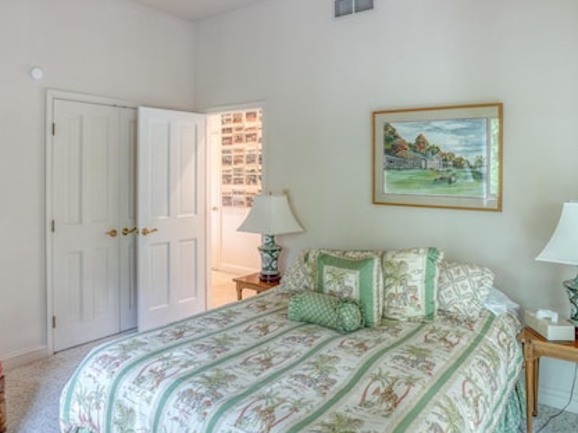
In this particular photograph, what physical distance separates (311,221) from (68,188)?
79.7 inches

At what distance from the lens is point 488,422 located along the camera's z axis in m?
1.95

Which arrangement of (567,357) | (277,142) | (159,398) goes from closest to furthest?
1. (159,398)
2. (567,357)
3. (277,142)

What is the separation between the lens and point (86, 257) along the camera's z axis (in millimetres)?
3685

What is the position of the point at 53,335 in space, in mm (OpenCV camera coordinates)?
(-1878, 938, 3504)

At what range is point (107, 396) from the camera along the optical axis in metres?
1.86

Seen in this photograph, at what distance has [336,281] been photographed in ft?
8.72

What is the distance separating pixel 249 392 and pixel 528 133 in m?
2.28

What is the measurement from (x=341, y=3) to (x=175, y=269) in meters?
2.76

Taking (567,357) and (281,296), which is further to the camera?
(281,296)

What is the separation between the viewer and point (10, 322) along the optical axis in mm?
3261

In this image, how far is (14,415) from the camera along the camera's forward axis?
8.65 feet

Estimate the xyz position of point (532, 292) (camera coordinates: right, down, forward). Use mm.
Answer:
(1507, 462, 2854)

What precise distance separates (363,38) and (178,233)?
93.8 inches

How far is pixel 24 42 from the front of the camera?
3153 mm

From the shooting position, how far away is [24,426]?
2.52m

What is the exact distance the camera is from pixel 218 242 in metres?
6.61

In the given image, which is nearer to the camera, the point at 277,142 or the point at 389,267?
the point at 389,267

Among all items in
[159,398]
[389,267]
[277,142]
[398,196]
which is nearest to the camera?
[159,398]

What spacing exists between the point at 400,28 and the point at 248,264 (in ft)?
13.0

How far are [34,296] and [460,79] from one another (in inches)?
139

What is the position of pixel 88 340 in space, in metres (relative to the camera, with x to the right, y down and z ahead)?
(-1.71, 1.05, 3.75)

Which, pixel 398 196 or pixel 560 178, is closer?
pixel 560 178
